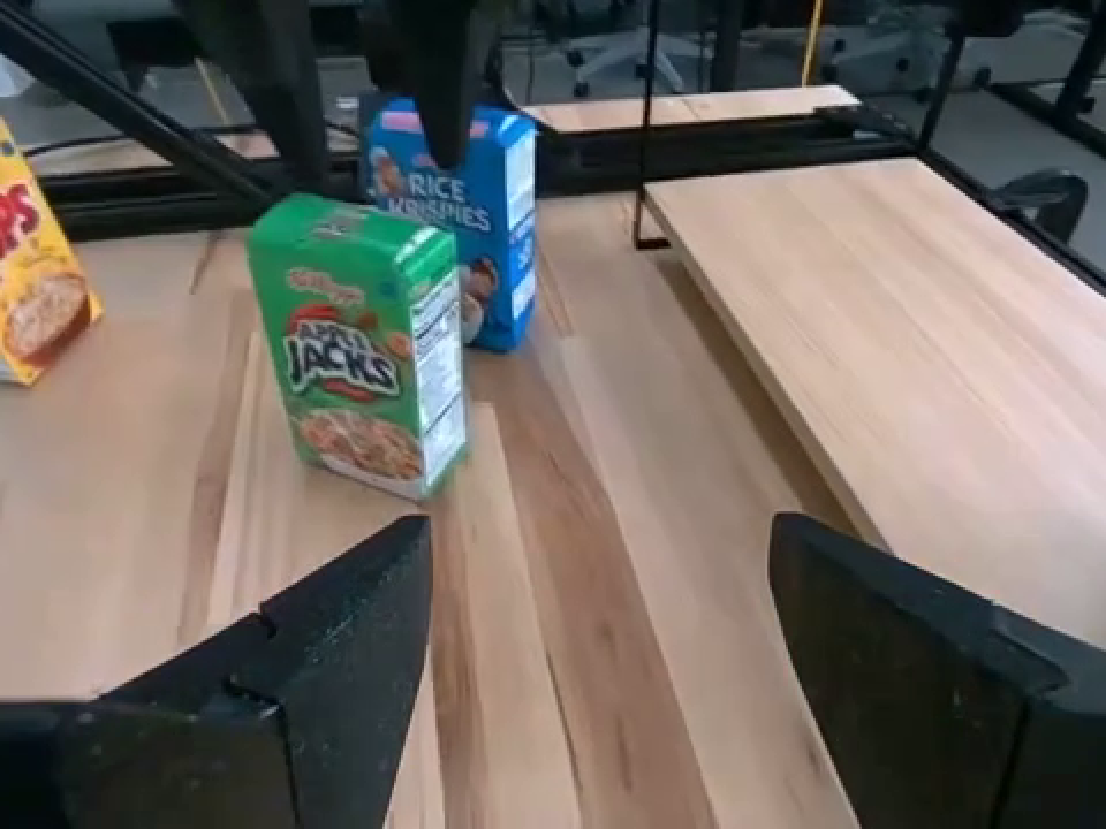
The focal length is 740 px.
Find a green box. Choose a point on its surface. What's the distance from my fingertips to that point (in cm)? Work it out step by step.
Where the fingertips would meet: pixel (610, 542), depth: about 10.9 cm
Green box: pixel (355, 346), depth: about 29.7 cm
Forward = object depth - fingertip depth = 29.7 - 10.9 = 18.8 cm
Right of the fingertips: about -8.4 cm
Down from the fingertips: about -4.6 cm
Distance = sqrt(forward^2 + right^2 + down^2) = sqrt(18.8^2 + (-8.4)^2 + (-4.6)^2) = 21.1 cm
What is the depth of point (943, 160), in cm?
55.3
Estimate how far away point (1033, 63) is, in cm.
314.2
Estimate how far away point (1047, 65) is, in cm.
311.5
